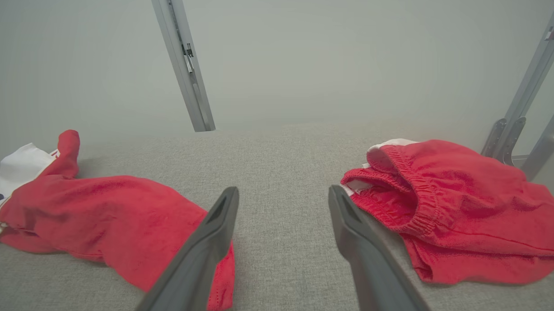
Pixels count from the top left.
The point at (x=143, y=119) is more remote from the camera than the point at (x=262, y=274) by 0.564 meters.
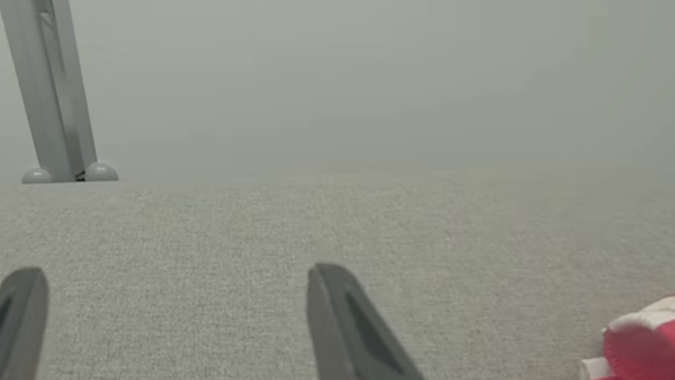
The point at (x=22, y=87) is more remote from the camera than the point at (x=340, y=325) by 0.581 meters.
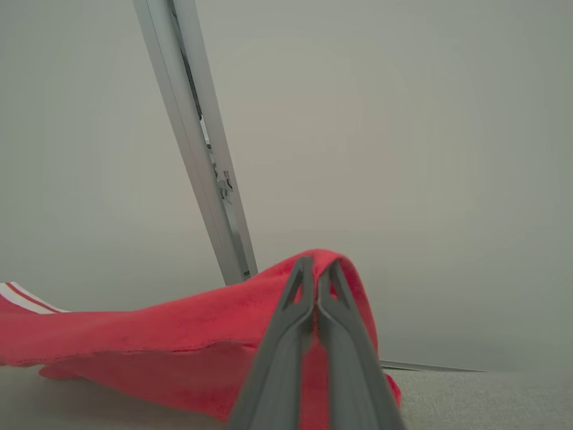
The point at (x=29, y=123) is more remote from the camera than the point at (x=431, y=160) by 0.162 meters.
